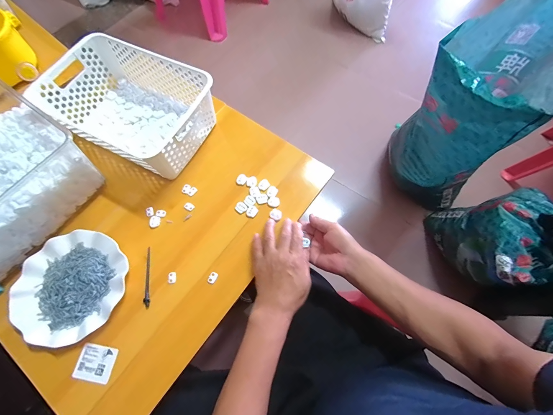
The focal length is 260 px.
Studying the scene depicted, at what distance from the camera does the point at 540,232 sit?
666 mm

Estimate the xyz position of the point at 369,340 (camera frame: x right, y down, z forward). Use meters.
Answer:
(0.168, 0.240, 0.462)

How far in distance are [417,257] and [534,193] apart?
1.387ft

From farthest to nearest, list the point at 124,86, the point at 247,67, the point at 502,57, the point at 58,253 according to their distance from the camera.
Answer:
the point at 247,67 → the point at 502,57 → the point at 124,86 → the point at 58,253

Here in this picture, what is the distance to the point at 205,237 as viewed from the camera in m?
0.482

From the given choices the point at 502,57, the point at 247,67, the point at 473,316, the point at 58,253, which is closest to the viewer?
the point at 473,316

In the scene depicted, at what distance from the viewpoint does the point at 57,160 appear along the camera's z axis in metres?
0.436

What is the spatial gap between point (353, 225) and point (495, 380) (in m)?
0.815

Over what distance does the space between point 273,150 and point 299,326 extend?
34.5cm

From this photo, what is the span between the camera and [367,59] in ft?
4.138

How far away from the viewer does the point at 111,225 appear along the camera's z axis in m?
0.486

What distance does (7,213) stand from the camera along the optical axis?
396 millimetres

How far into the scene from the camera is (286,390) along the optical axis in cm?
42.5

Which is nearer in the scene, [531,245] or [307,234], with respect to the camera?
[307,234]

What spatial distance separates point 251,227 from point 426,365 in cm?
40.9

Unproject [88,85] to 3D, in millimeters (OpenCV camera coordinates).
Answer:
(-410, -266, 560)

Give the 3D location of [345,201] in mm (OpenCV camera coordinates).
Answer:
(298, -26, 1110)

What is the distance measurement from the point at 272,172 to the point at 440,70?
43.7cm

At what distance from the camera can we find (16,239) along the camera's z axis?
1.399ft

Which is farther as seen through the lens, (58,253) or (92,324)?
(58,253)

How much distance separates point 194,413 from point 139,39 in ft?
5.994

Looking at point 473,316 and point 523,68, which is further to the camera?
point 523,68

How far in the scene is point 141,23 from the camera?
1.463 meters
